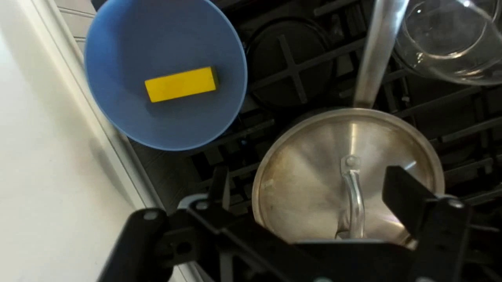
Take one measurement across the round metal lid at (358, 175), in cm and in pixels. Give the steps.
True span: about 18.4 cm
Edge pixels: (256, 173), (444, 178)
Span in pixels = sqrt((444 - 256)^2 + (178 - 173)^2) = 188 px
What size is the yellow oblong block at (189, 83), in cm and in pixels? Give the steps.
True span: about 8.3 cm
Edge pixels: (147, 92), (214, 78)
Span in pixels = sqrt((214 - 147)^2 + (92 - 78)^2) = 68 px
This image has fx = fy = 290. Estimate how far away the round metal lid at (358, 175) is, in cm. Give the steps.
Depth = focal length * true span / span in pixels = 290 * 18.4 / 188 = 28.4 cm
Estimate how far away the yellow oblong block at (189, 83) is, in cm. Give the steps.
Depth = focal length * true span / span in pixels = 290 * 8.3 / 68 = 35.4 cm
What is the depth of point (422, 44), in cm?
32.9
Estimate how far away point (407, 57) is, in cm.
33.0
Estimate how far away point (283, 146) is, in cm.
29.3
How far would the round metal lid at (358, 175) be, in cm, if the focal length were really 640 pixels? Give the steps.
Depth = focal length * true span / span in pixels = 640 * 18.4 / 188 = 62.6 cm
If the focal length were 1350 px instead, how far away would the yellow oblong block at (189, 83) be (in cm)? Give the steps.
Depth = focal length * true span / span in pixels = 1350 * 8.3 / 68 = 164.8 cm
